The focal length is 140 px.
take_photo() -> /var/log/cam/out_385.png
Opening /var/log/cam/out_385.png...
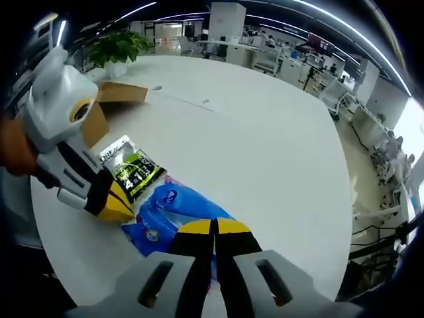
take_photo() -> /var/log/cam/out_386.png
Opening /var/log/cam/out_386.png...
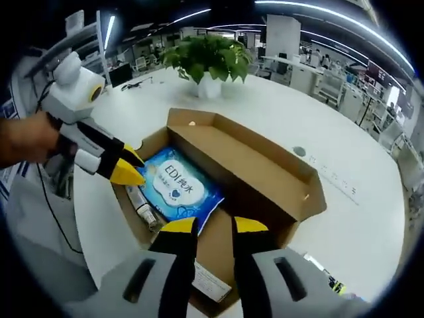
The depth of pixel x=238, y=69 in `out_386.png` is 17.7 inches.
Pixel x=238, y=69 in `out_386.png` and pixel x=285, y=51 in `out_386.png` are 193.3 inches apart.
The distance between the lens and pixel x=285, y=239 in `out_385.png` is 6.6 inches.
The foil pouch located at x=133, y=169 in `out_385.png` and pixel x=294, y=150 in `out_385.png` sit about 13.6 inches from each other.
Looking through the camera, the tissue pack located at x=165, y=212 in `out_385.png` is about 5.1 inches away.
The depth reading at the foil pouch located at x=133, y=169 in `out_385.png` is 8.7 inches.
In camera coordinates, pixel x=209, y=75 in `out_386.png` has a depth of 19.4 inches.
